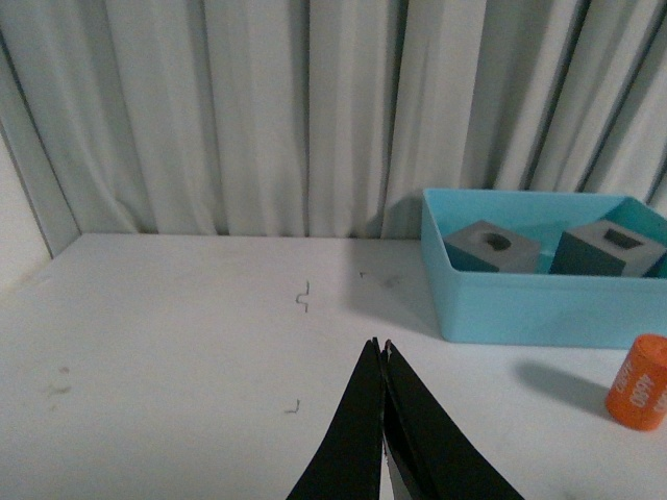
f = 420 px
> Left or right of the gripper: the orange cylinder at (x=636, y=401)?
right
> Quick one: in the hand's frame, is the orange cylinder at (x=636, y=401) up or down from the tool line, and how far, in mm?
233 down
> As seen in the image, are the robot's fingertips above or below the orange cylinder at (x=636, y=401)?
above
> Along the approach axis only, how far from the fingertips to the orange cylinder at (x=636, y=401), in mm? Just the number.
181
